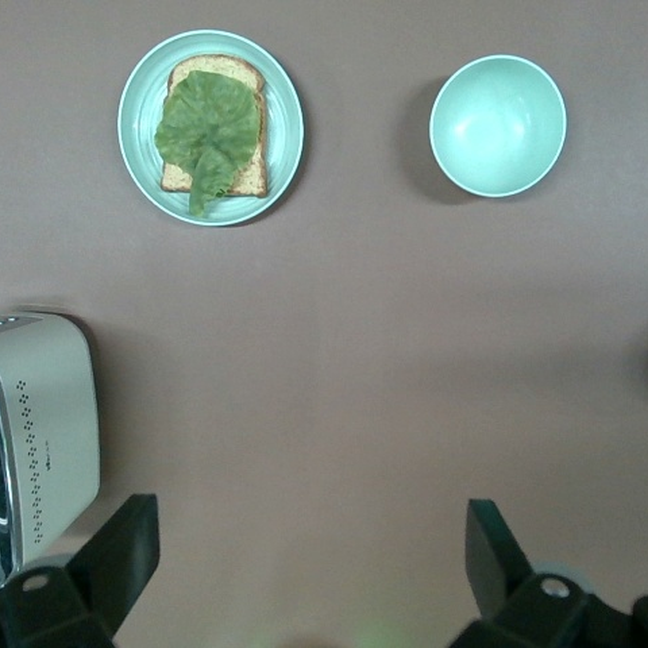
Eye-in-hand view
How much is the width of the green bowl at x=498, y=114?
Looks like 0.135 m.
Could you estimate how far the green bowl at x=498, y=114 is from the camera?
Approximately 0.551 m.
